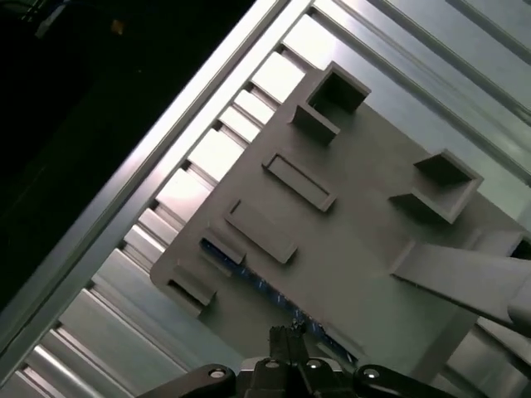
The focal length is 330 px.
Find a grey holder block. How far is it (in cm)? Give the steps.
Position in the image: (294, 174)
Edge pixels: (270, 157), (332, 203)
Size in the image = sqrt((332 - 270)**2 + (203 - 157)**2) = 77 px
Real size ~ 5.6 cm
Distance = focal length * real size / size in the image = 330 * 5.6 / 77 = 24.0 cm
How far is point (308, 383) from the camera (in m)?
0.10
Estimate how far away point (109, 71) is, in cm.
105.9
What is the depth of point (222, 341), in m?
0.25
